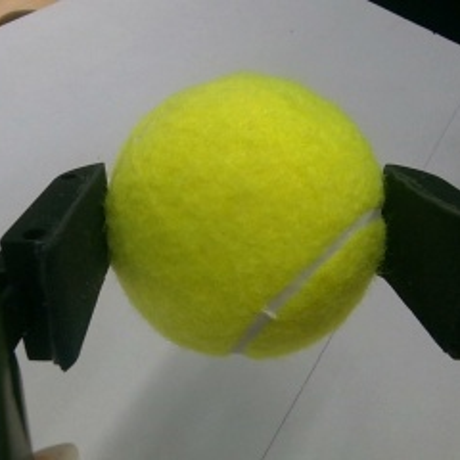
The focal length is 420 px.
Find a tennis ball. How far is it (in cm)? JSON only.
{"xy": [246, 229], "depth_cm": 8.7}
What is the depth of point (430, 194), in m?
0.09
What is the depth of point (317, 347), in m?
0.20
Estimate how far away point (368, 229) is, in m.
0.10
